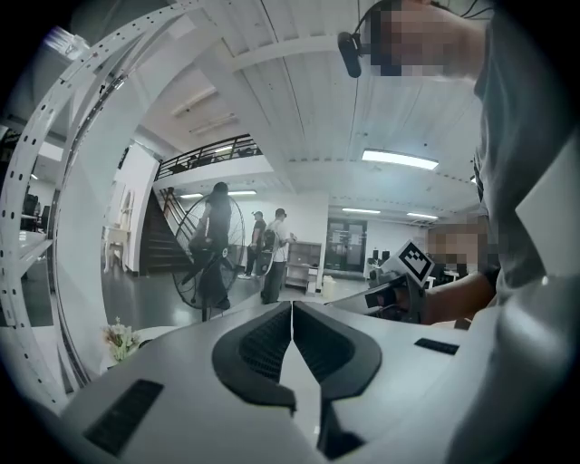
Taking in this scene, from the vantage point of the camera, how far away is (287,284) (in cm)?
345.8

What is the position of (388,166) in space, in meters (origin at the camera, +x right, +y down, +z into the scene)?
(1.982, -1.305, 2.215)

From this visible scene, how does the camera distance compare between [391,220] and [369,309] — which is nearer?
[369,309]

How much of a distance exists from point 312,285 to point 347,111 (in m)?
3.35

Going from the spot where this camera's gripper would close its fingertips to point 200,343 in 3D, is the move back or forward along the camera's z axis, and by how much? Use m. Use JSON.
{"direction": "back", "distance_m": 0.064}

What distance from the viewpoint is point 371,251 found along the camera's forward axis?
14.867ft

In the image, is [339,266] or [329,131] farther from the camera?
[339,266]

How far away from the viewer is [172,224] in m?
3.35

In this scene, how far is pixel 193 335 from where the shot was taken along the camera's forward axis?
0.05 m

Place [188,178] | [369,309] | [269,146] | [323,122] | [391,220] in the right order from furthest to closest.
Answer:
[391,220] > [188,178] > [269,146] > [323,122] > [369,309]

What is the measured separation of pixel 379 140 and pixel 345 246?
3.76 m

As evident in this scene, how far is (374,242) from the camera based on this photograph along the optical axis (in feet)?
14.87

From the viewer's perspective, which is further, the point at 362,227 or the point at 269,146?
the point at 362,227

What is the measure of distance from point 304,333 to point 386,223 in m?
5.71

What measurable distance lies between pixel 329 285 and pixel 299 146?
3.15 meters

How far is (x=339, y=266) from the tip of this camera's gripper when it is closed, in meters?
5.09

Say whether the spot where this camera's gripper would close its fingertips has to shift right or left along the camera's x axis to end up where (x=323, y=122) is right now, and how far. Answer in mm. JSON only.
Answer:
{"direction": "right", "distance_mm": 486}

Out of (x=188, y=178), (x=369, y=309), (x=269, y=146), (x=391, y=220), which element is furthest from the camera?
(x=391, y=220)

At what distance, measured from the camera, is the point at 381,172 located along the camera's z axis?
8.125 ft

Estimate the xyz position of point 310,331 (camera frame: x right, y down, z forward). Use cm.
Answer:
(1.4, 6.5, 7.7)

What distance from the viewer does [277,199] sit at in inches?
149.89

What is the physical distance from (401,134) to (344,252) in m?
4.02

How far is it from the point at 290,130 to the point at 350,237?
410.7cm

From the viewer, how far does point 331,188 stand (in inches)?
142.38

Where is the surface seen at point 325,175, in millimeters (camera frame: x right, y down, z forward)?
(856, -1312, 2987)

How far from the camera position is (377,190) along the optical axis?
325.8cm

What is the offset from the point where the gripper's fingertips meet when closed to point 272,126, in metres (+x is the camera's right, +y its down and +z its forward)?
(-0.265, -1.671, 1.671)
